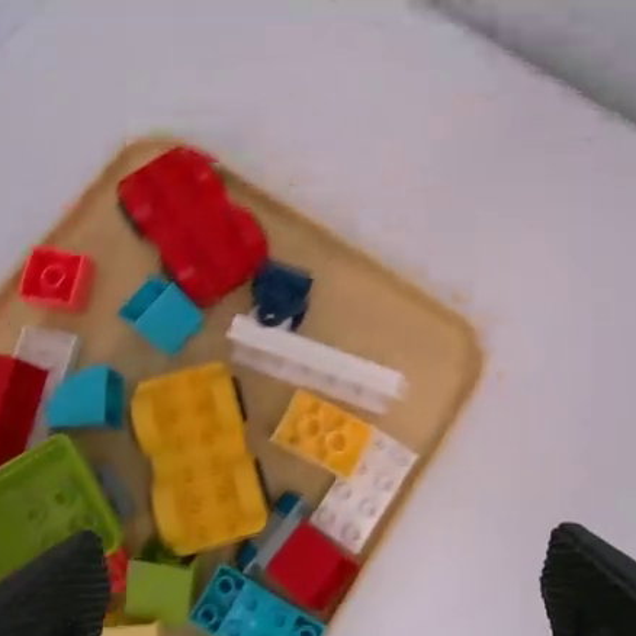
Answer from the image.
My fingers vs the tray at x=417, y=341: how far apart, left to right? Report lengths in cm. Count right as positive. 5.7
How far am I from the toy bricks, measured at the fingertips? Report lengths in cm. 22.7
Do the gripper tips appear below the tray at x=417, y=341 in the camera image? yes
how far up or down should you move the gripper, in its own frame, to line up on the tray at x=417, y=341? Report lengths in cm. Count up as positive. -7.6
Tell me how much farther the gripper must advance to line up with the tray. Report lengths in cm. 24.9
